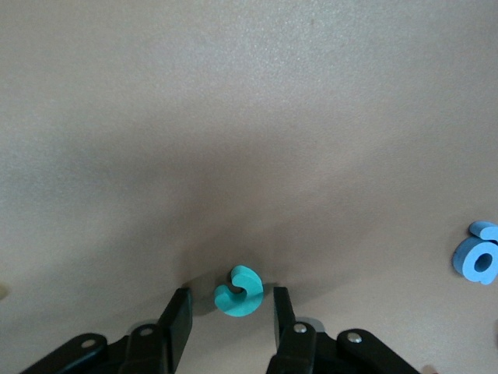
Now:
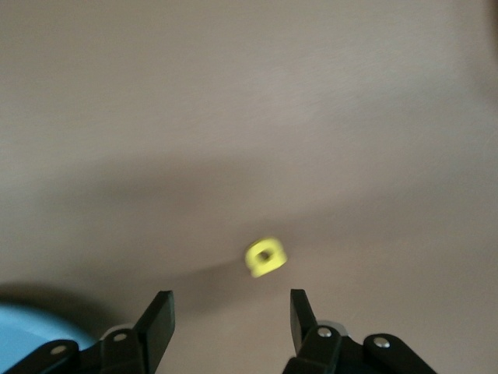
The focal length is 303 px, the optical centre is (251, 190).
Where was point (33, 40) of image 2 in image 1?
out of view
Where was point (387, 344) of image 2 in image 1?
on the gripper
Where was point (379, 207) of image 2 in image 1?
[135, 187]
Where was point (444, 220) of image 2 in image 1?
[263, 188]
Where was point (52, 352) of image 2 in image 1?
on the gripper
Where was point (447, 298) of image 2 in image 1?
[303, 303]
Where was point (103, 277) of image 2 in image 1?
out of view
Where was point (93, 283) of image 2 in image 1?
out of view
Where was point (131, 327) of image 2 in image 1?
on the gripper
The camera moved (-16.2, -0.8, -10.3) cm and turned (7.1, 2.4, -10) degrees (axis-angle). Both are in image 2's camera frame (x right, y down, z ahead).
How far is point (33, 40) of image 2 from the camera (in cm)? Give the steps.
Same point in image 1: out of view, so can't triangulate
Depth ≈ 19.5 cm
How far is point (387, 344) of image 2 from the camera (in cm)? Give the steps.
Same point in image 1: it moves with the camera, so can't triangulate
Depth ≈ 10.1 cm
